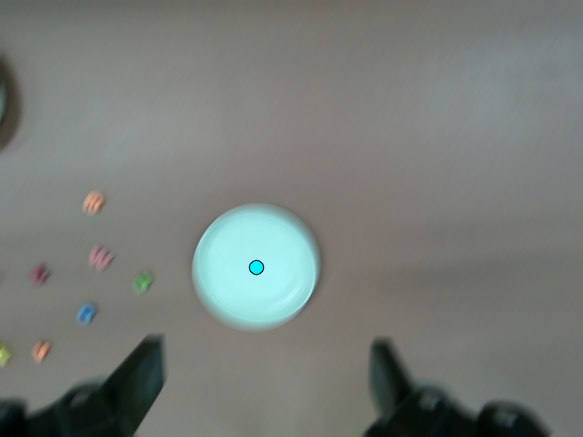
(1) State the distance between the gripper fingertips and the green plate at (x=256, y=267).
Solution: Approx. 16.9 in
